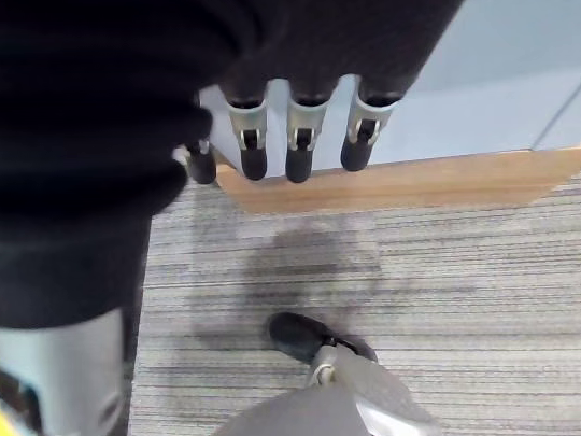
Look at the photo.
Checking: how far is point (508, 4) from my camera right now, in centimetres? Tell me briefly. The z-distance from the camera to point (508, 4) is 23.6cm.
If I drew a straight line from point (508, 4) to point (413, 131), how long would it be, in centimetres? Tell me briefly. As the crow flies, point (508, 4) to point (413, 131) is 16.8cm.
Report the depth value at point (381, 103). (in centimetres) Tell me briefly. The photo places point (381, 103) at a depth of 15.9cm.
